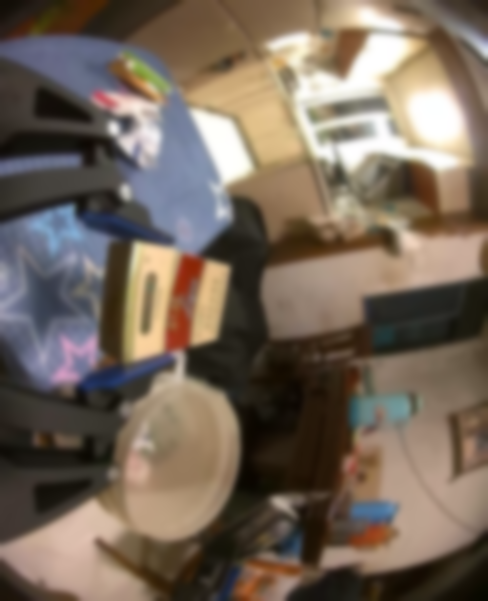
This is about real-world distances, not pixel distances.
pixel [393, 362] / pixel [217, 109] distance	9.8 feet
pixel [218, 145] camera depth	5.9 feet
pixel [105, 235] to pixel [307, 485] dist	3.1 feet
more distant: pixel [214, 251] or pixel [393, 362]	pixel [393, 362]
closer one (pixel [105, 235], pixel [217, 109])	pixel [105, 235]
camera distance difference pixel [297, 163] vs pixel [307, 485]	2.2 feet
